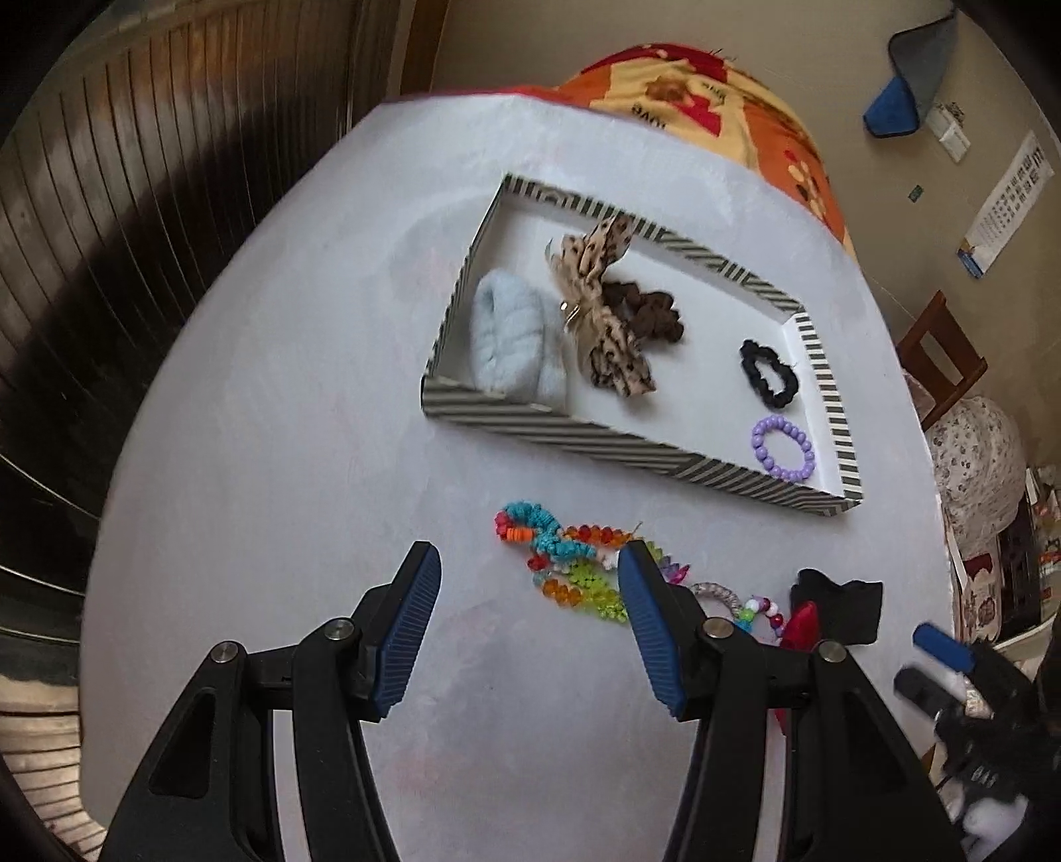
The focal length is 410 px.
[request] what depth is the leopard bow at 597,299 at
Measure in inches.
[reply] 10.2 in
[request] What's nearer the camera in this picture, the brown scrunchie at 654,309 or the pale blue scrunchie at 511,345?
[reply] The pale blue scrunchie
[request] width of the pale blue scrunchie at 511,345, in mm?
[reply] 52 mm
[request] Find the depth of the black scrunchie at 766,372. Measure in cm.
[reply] 31.8 cm
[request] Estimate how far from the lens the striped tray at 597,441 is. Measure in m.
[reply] 0.209 m
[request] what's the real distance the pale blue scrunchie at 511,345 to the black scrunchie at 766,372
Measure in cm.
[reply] 25.2 cm
